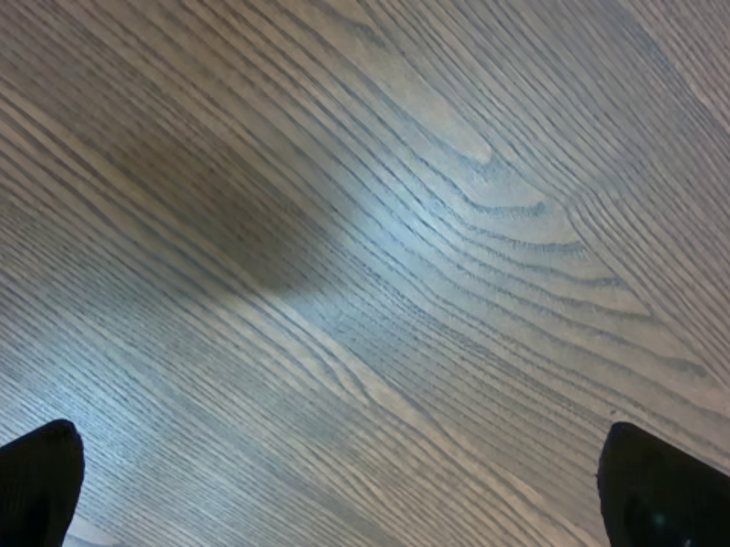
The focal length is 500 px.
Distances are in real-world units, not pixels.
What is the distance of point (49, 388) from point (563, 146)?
0.281 m

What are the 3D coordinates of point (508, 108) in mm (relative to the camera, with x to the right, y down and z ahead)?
(69, -79, 242)

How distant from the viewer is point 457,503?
0.950 feet

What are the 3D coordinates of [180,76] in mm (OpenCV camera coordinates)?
(-82, -87, 212)

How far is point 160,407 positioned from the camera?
245 mm

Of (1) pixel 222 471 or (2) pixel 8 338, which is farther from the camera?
(1) pixel 222 471

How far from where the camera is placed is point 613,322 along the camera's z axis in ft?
0.917

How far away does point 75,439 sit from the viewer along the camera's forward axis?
88 millimetres

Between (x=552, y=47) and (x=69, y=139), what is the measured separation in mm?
226

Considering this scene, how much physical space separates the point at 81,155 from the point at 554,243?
233 mm

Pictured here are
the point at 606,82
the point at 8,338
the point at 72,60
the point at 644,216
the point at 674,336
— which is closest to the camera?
the point at 72,60

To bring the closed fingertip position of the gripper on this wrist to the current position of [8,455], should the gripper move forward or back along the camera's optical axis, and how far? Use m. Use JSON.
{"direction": "back", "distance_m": 0.021}

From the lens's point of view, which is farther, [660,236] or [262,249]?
[660,236]

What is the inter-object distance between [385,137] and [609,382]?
0.188 metres

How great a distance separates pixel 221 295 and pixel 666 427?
10.63 inches

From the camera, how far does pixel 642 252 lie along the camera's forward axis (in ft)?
0.894

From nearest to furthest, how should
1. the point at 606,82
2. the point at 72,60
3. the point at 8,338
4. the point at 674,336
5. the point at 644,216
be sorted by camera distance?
the point at 72,60
the point at 8,338
the point at 606,82
the point at 644,216
the point at 674,336

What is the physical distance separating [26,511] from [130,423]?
18.5cm

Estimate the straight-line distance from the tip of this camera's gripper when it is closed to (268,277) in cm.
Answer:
15.4

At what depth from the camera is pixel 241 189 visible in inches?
8.97

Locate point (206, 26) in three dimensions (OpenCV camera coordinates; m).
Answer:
(-0.069, -0.107, 0.210)

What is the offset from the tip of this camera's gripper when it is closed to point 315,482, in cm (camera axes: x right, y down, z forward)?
(-2.0, 8.1, 17.5)

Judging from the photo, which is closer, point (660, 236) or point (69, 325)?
point (69, 325)

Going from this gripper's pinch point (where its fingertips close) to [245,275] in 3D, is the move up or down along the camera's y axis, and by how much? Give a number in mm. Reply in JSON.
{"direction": "up", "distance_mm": 33}

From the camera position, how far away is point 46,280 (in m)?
0.221

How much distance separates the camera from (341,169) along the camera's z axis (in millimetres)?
234

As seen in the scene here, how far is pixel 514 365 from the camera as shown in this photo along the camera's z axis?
27.5 centimetres
